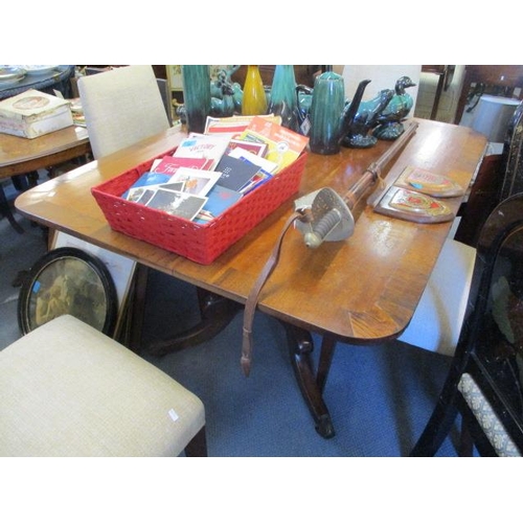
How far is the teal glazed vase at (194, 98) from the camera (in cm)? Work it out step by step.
Edges: (195, 64), (199, 133)
Physical size ≈ 22.8 cm
Size in pixels = √((199 − 195)² + (133 − 64)²) = 69 px
Focal length ≈ 370 px
Distance from the camera = focal length × physical size / size in pixels = 370 × 22.8 / 69 = 122.3 cm
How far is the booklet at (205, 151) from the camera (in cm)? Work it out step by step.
Edges: (182, 139), (223, 154)
Physical size ≈ 11.1 cm
Size in pixels = √((223 − 182)² + (154 − 139)²) = 44 px
Distance from the camera = focal length × physical size / size in pixels = 370 × 11.1 / 44 = 93.3 cm
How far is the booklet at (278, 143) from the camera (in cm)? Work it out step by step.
Edges: (252, 118), (297, 158)
Physical size ≈ 16.2 cm
Size in pixels = √((297 − 252)² + (158 − 118)²) = 60 px
Distance from the camera = focal length × physical size / size in pixels = 370 × 16.2 / 60 = 99.9 cm
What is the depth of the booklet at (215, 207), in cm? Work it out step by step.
Edges: (194, 221), (234, 190)
Physical size ≈ 10.6 cm
Size in pixels = √((234 − 194)² + (221 − 190)²) = 51 px
Distance from the camera = focal length × physical size / size in pixels = 370 × 10.6 / 51 = 76.9 cm
